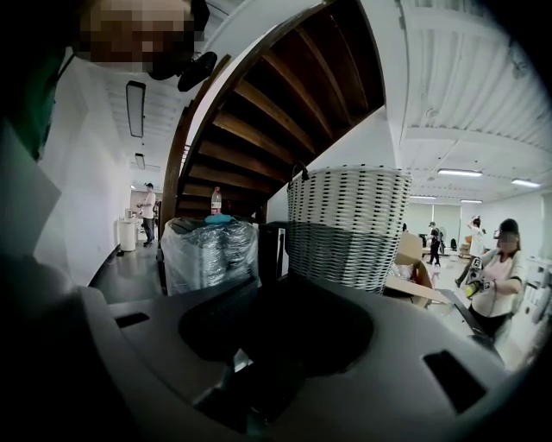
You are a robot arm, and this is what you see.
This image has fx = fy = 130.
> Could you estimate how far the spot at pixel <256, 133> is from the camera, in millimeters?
1078
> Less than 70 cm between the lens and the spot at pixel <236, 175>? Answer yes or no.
No
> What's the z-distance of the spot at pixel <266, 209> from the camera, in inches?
87.3
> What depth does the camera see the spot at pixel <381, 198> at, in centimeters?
22.4
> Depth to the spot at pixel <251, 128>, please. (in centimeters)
102.2
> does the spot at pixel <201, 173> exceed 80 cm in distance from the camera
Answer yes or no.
Yes
